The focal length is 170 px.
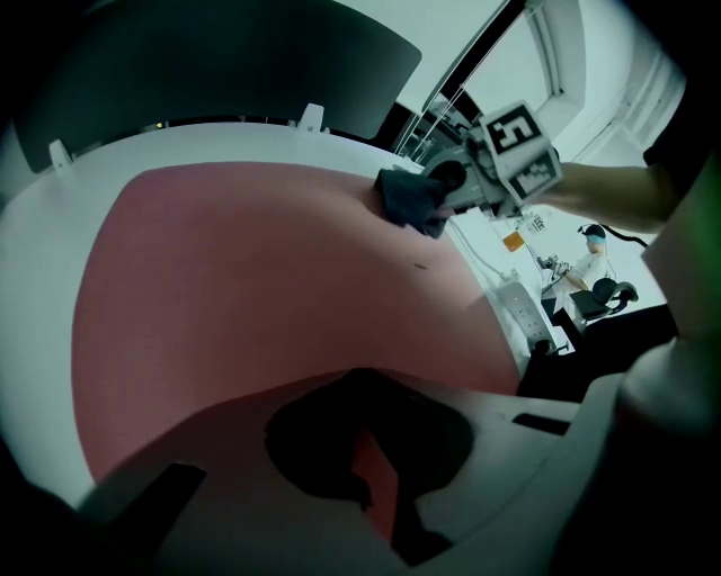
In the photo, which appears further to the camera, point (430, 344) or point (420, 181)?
point (420, 181)

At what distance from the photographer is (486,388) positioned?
149 mm

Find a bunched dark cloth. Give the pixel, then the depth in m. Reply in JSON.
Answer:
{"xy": [403, 200], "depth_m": 0.182}

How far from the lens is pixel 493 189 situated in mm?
146

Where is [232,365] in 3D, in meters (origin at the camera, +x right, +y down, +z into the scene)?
(-0.070, 0.042, 0.076)

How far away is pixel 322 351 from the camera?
0.334 feet

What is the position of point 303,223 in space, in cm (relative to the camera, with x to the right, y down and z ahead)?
(-5.2, -5.9, 14.4)

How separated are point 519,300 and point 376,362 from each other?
1.038 feet

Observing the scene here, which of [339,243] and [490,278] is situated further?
[490,278]

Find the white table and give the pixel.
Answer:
(35, 258)

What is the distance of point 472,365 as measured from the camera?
6.06 inches

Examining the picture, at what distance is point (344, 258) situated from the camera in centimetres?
14.5

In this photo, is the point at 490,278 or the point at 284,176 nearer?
the point at 284,176

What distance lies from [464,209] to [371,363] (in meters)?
0.213

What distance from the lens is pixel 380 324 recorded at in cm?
12.9

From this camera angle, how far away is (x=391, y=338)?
0.420 feet

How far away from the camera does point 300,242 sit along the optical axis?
133 millimetres

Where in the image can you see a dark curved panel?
[227, 66]

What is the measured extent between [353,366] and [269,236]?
11.5cm

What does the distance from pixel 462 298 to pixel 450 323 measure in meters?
0.054
